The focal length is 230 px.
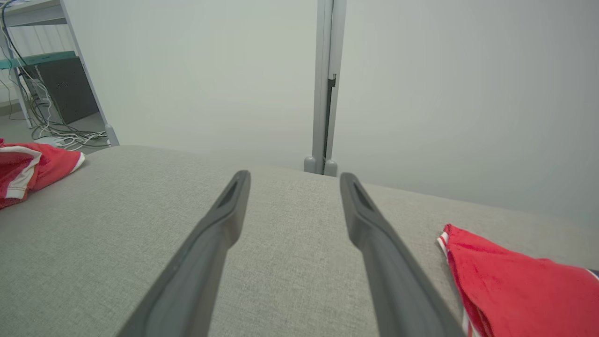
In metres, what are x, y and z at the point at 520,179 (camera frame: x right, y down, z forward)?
(0.570, 0.038, 0.566)

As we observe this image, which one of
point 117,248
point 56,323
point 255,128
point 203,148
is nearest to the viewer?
point 56,323

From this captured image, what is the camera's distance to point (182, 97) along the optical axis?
0.818 meters

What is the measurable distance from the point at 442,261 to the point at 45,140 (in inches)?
86.17

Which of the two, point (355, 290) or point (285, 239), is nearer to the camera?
point (355, 290)

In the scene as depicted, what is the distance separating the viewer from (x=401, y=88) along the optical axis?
1.860 ft

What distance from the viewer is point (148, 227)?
0.981 ft

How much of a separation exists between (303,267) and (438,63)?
1.764ft

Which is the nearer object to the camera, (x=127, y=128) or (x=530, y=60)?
(x=530, y=60)

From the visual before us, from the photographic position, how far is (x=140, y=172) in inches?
17.01

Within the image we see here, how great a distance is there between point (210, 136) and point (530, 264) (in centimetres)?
88.2

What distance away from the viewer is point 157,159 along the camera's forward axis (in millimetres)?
486

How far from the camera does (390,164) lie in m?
0.672

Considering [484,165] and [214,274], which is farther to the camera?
[484,165]

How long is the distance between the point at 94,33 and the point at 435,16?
1.117 metres

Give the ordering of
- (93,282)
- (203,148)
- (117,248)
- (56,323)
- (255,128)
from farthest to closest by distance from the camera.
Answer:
1. (203,148)
2. (255,128)
3. (117,248)
4. (93,282)
5. (56,323)

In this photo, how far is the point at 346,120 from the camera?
25.80 inches

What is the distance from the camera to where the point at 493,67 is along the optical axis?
48.3 centimetres

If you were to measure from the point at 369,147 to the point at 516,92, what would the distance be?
347mm

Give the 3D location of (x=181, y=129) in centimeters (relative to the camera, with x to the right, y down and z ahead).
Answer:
(-45.7, -14.0, 89.9)

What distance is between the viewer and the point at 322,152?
737 millimetres

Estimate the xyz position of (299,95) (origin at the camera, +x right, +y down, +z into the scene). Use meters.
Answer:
(0.006, -0.203, 0.668)

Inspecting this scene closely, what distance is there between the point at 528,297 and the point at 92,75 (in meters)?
1.375
